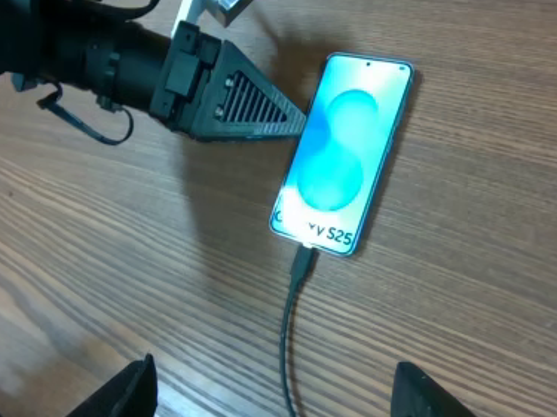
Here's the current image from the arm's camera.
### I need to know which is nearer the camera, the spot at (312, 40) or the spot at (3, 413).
spot at (312, 40)

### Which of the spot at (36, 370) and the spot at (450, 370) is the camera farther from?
spot at (36, 370)

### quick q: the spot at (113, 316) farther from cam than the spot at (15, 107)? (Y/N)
N.

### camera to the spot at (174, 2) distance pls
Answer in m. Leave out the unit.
0.465

